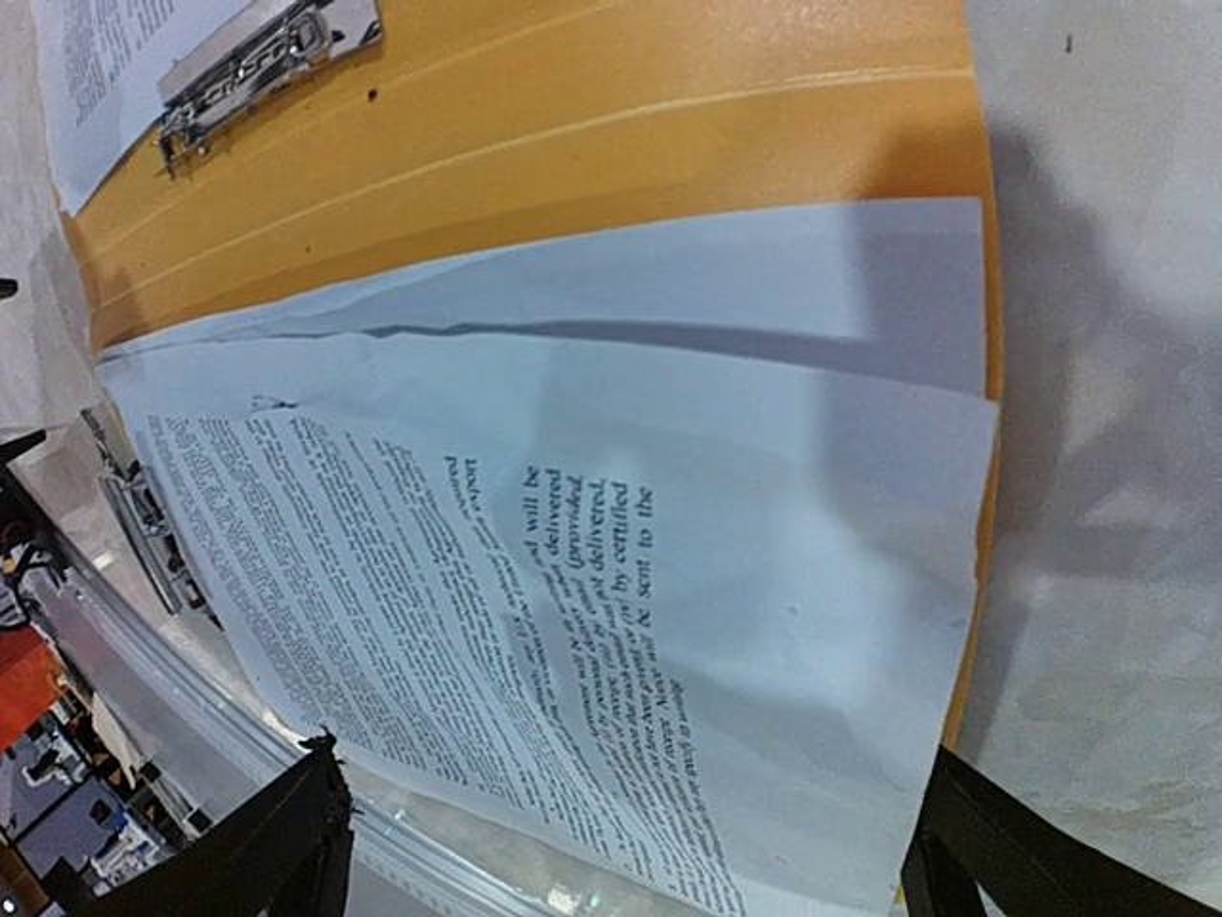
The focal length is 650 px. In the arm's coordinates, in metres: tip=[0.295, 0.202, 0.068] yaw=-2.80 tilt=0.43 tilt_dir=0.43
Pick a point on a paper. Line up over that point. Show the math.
Paper: pixel (634, 600)
Going straight down, the gripper lands at: (714, 615)
Offset right in the image: about -0.017 m
Offset up in the image: about -0.001 m
Image right, in the arm's axes = (cos(yaw), sin(yaw)) = (cos(-2.80), sin(-2.80)) = (-0.942, -0.335)
Image up, in the arm's axes = (-sin(yaw), cos(yaw)) = (0.335, -0.942)
Move = offset right * image right + offset up * image up = -0.017 * (-0.942, -0.335) + (-0.001) * (0.335, -0.942) = (0.016, 0.007) m
Goal = tip + move = (0.295, 0.202) + (0.016, 0.007) = (0.311, 0.209) m
Distance to move = sqrt(0.016^2 + 0.007^2) = 0.017 m
Lined up to begin with (within 0.02 m)? 0.017 < 0.02, so yes
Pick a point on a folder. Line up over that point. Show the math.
Folder: pixel (503, 123)
Going straight down, the gripper lands at: (714, 615)
Offset right in the image: about -0.046 m
Offset up in the image: about 0.096 m
Image right, in the arm's axes = (cos(yaw), sin(yaw)) = (cos(-2.80), sin(-2.80)) = (-0.942, -0.335)
Image up, in the arm's axes = (-sin(yaw), cos(yaw)) = (0.335, -0.942)
Move = offset right * image right + offset up * image up = -0.046 * (-0.942, -0.335) + 0.096 * (0.335, -0.942) = (0.075, -0.075) m
Goal = tip + move = (0.295, 0.202) + (0.075, -0.075) = (0.370, 0.127) m
Distance to move = sqrt(0.075^2 + (-0.075)^2) = 0.106 m
Lined up to begin with (within 0.02 m)? 0.106 >= 0.02, so no
